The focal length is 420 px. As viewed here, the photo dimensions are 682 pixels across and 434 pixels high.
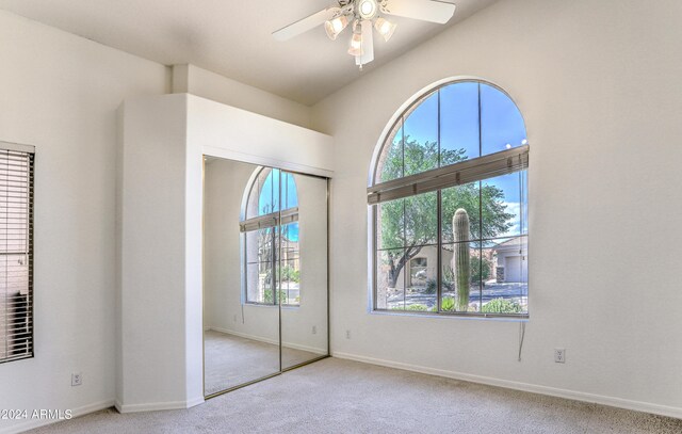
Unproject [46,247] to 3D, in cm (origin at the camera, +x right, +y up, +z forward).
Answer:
(-223, -23, 318)

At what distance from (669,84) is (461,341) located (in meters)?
2.58

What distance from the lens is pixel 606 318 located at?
10.4 ft

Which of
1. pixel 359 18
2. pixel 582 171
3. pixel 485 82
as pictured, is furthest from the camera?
pixel 485 82

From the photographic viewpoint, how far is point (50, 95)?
10.7 feet

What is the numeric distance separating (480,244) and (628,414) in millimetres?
1660

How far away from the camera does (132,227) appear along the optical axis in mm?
3391

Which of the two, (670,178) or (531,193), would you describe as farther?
(531,193)

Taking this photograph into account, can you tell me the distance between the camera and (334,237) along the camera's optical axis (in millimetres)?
4938

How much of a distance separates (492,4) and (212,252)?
3.39 metres

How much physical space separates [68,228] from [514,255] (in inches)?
146

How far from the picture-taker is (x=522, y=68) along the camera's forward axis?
3666 millimetres

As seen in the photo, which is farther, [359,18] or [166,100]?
[166,100]

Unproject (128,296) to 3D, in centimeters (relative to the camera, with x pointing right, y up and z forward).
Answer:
(-170, -64, 336)

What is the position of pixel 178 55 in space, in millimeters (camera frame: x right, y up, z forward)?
(-1495, 1481, 3867)

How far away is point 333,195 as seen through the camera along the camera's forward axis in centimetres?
501

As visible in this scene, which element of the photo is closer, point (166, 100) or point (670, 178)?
point (670, 178)

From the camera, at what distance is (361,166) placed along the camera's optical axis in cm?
478

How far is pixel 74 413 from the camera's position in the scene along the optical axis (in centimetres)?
322

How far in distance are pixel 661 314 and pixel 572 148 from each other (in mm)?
1355

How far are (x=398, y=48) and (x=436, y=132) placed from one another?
3.15 ft

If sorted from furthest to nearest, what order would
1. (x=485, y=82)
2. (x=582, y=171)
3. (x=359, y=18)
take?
1. (x=485, y=82)
2. (x=582, y=171)
3. (x=359, y=18)

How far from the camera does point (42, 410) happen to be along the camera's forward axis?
3.09 metres
